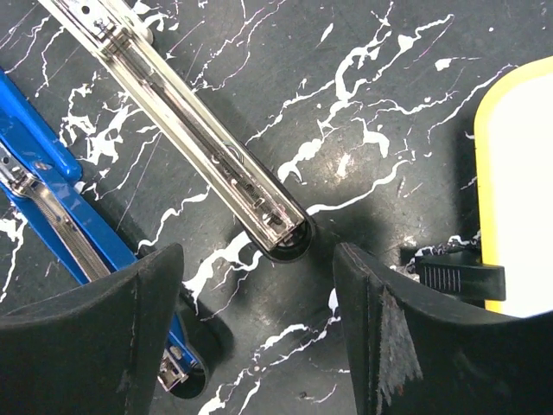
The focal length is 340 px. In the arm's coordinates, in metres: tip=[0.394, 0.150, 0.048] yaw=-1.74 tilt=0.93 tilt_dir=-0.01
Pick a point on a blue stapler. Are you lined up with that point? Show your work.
Blue stapler: at (41, 172)
Spot straight below the gripper: (271, 244)
Offset right in the picture ~ -0.120 m
Offset up in the picture ~ 0.038 m
Picture right, in the arm's axes = (cos(yaw), sin(yaw)) = (cos(-1.74), sin(-1.74)) = (-0.168, -0.986)
Picture up, in the arm's axes = (-sin(yaw), cos(yaw)) = (0.986, -0.168)
Move = offset right * picture right + offset up * picture up = -0.120 * (-0.168, -0.986) + 0.038 * (0.986, -0.168) = (0.058, 0.112) m
Target = tip + move = (0.394, 0.150) + (0.058, 0.112) = (0.452, 0.262) m
Distance to move = sqrt(0.058**2 + 0.112**2) = 0.126 m
Lined up (within 0.02 m)? 0.126 >= 0.02, so no
